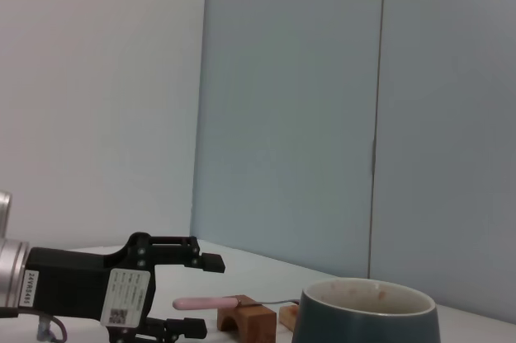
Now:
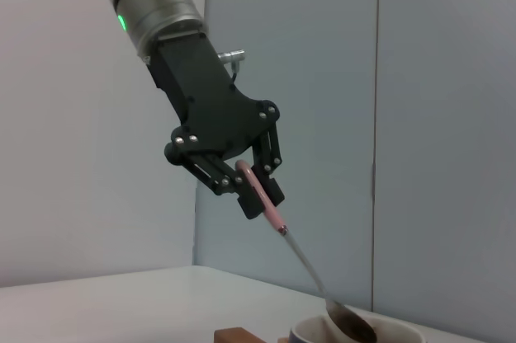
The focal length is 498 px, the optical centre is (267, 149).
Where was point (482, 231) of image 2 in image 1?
[480, 206]
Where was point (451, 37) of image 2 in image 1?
[457, 14]
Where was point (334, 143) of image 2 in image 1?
[335, 118]
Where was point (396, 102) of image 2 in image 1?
[399, 78]
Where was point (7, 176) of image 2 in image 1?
[6, 143]
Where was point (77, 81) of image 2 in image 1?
[77, 48]
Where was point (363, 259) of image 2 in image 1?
[361, 232]
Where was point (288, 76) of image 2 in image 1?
[290, 49]
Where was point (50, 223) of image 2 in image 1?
[49, 191]
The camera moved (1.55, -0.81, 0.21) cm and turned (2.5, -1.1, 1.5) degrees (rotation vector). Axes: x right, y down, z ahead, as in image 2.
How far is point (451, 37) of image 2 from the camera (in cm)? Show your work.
Match in image 1: (457, 14)
Lens distortion: small
Without the rotation = (457, 14) rotated by (-2.5, 1.1, -1.5) degrees = (463, 31)
Shift in x = 463 - 451 = 12 px
Pixels from centre = 463 - 267 = 196 px
Depth = (focal length * move right - pixels from centre * move ahead) / shift = (498 * 1.55 - 196 * 0.21) / 12 = (771.9 - 41.16) / 12 = 730.74 / 12 = 60.9 cm
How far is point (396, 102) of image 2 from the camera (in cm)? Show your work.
Match in image 1: (399, 78)
Lens distortion: small
Without the rotation = (399, 78) rotated by (-2.5, 1.1, -1.5) degrees = (407, 96)
Shift in x = 407 - 396 = 11 px
Pixels from centre = 407 - 267 = 140 px
Depth = (focal length * move right - pixels from centre * move ahead) / shift = (498 * 1.55 - 140 * 0.21) / 11 = (771.9 - 29.4) / 11 = 742.5 / 11 = 67.5 cm
